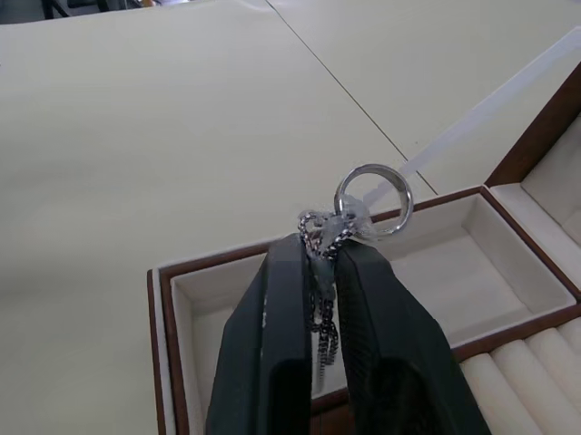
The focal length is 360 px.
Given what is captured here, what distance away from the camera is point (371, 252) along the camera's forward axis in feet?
0.272

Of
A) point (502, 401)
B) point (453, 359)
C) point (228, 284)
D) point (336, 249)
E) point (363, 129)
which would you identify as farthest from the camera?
point (363, 129)

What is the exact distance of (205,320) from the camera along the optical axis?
174 mm

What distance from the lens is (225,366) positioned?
0.201 feet

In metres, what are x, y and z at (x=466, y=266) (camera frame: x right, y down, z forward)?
(0.096, 0.028, 0.193)

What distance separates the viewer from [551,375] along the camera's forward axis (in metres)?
0.137

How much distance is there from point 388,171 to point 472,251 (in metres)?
0.117

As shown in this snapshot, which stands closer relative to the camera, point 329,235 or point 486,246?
point 329,235

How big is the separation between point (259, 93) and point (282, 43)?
4.12 inches

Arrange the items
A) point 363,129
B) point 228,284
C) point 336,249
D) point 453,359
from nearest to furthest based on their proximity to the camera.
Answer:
point 453,359, point 336,249, point 228,284, point 363,129

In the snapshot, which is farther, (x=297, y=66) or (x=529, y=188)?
(x=297, y=66)

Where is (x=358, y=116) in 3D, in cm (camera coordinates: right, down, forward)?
(5.7, -8.4, 30.1)

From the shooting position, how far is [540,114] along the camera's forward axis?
0.179m

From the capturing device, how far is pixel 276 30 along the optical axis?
410 mm

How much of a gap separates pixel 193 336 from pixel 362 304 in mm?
124

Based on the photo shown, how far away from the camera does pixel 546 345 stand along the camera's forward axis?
0.469 feet

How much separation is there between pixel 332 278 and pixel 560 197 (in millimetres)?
164

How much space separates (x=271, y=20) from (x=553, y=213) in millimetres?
373

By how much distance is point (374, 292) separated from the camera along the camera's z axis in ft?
0.230

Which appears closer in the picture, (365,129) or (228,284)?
(228,284)

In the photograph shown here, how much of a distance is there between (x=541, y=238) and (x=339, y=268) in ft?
0.487

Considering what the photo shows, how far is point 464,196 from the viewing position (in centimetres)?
18.6

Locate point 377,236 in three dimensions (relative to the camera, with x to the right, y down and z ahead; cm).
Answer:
(2.3, 0.6, 9.6)
